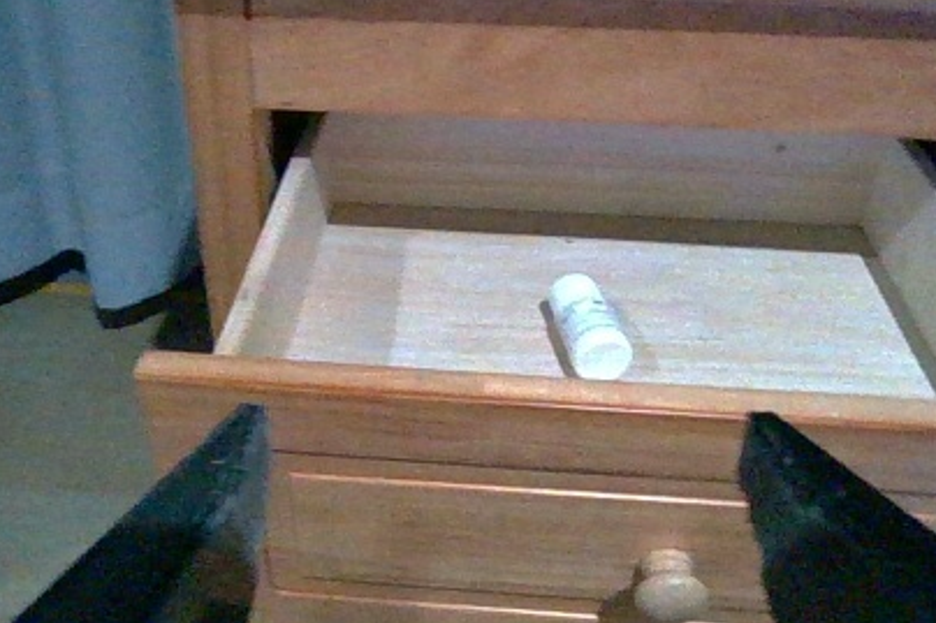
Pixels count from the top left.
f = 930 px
Relative to the gripper, the bottle at pixel 596,346 is on the right.
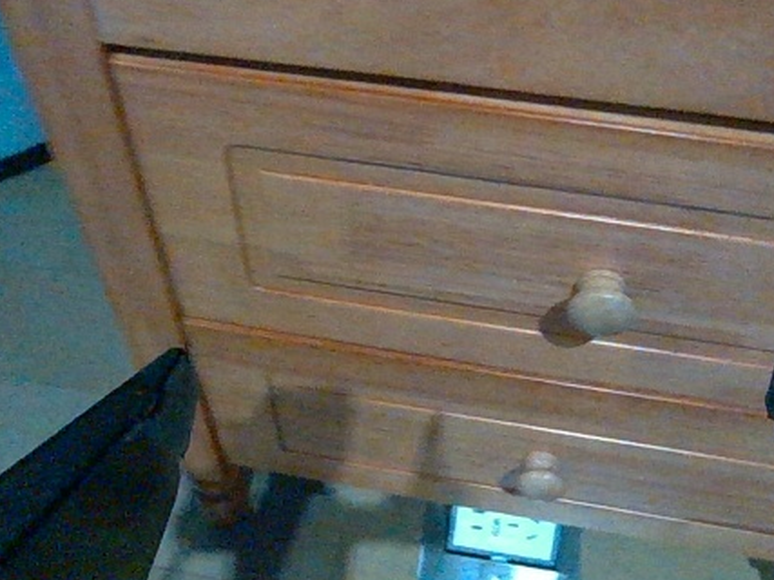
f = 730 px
Relative to the gripper, the drawer at pixel 338,405 is on the left.
